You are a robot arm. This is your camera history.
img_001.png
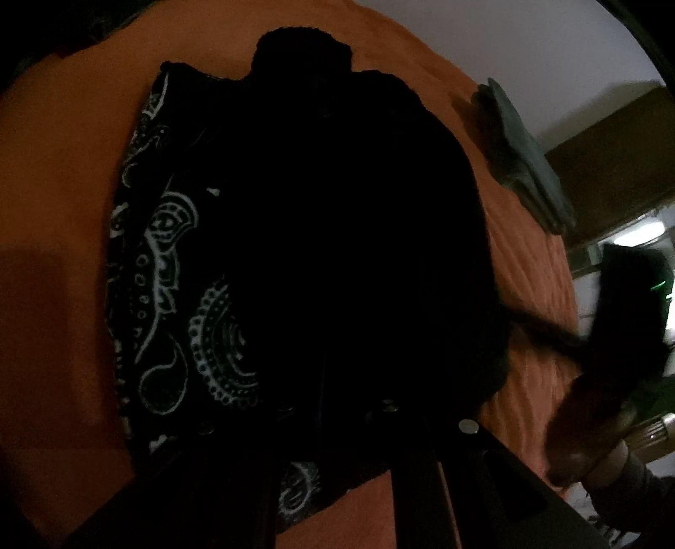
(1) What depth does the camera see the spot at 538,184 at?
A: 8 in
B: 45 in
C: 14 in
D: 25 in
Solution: C
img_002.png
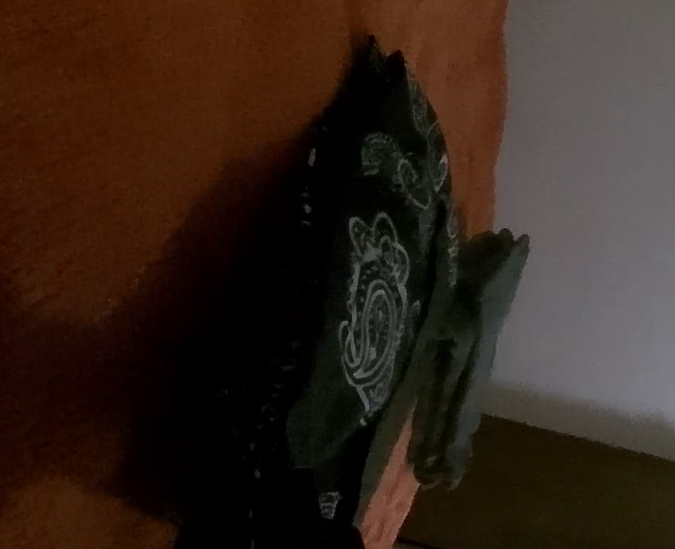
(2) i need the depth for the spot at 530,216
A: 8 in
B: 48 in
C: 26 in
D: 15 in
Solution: B
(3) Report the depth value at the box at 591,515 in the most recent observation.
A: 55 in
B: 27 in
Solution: A
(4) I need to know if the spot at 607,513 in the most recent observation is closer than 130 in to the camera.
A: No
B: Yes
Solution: B
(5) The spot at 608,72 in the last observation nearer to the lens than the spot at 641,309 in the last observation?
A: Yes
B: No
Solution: A
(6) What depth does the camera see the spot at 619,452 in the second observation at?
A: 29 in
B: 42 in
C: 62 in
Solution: C
